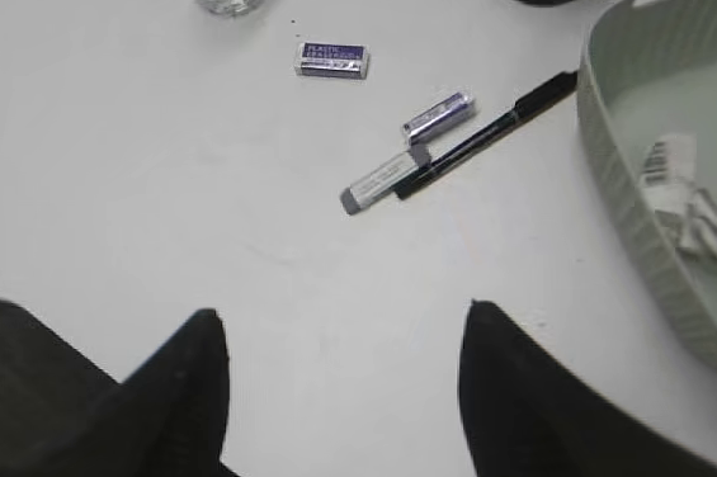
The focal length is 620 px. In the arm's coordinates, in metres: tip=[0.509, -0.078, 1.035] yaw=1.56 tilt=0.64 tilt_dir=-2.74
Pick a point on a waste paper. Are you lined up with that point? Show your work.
Waste paper: pixel (694, 203)
Going straight down, the gripper lands at: (465, 333)
Offset right in the image: about 0.124 m
Offset up in the image: about 0.068 m
Image right, in the arm's axes = (cos(yaw), sin(yaw)) = (cos(1.56), sin(1.56)) = (0.011, 1.000)
Image up, in the arm's axes = (-sin(yaw), cos(yaw)) = (-1.000, 0.011)
Move = offset right * image right + offset up * image up = 0.124 * (0.011, 1.000) + 0.068 * (-1.000, 0.011) = (-0.067, 0.125) m
Goal = tip + move = (0.509, -0.078) + (-0.067, 0.125) = (0.442, 0.047) m
Distance to move = sqrt((-0.067)^2 + 0.125^2) = 0.142 m
Lined up (within 0.02 m)? 0.142 >= 0.02, so no
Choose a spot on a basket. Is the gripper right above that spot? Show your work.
Basket: pixel (655, 249)
Going straight down, the gripper lands at: (465, 333)
Offset right in the image: about 0.095 m
Offset up in the image: about 0.040 m
Image right, in the arm's axes = (cos(yaw), sin(yaw)) = (cos(1.56), sin(1.56)) = (0.011, 1.000)
Image up, in the arm's axes = (-sin(yaw), cos(yaw)) = (-1.000, 0.011)
Move = offset right * image right + offset up * image up = 0.095 * (0.011, 1.000) + 0.040 * (-1.000, 0.011) = (-0.039, 0.095) m
Goal = tip + move = (0.509, -0.078) + (-0.039, 0.095) = (0.470, 0.017) m
Distance to move = sqrt((-0.039)^2 + 0.095^2) = 0.103 m
Lined up (within 0.02 m)? 0.103 >= 0.02, so no
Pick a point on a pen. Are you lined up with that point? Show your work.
Pen: pixel (489, 133)
Going straight down, the gripper lands at: (465, 333)
Offset right in the image: about 0.019 m
Offset up in the image: about 0.121 m
Image right, in the arm's axes = (cos(yaw), sin(yaw)) = (cos(1.56), sin(1.56)) = (0.011, 1.000)
Image up, in the arm's axes = (-sin(yaw), cos(yaw)) = (-1.000, 0.011)
Move = offset right * image right + offset up * image up = 0.019 * (0.011, 1.000) + 0.121 * (-1.000, 0.011) = (-0.121, 0.020) m
Goal = tip + move = (0.509, -0.078) + (-0.121, 0.020) = (0.388, -0.058) m
Distance to move = sqrt((-0.121)^2 + 0.020^2) = 0.123 m
Lined up (within 0.02 m)? 0.123 >= 0.02, so no
